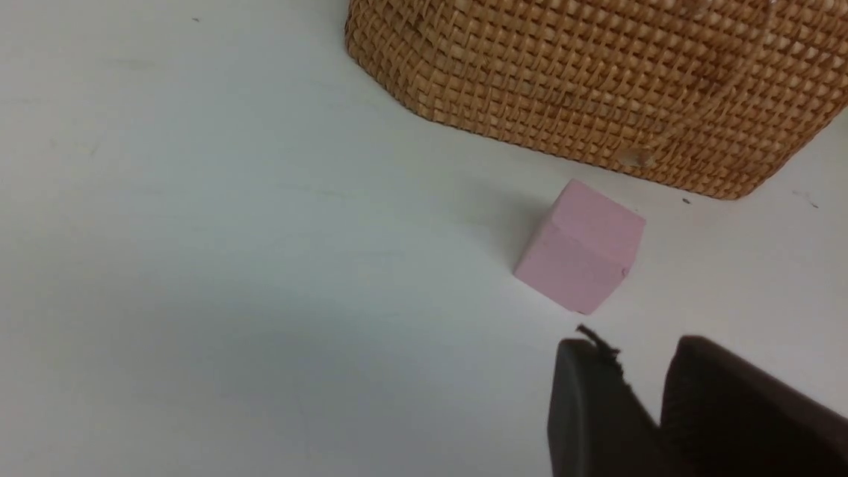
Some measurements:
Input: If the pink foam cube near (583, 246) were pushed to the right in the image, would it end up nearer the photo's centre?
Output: no
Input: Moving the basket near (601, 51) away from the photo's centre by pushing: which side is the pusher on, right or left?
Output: left
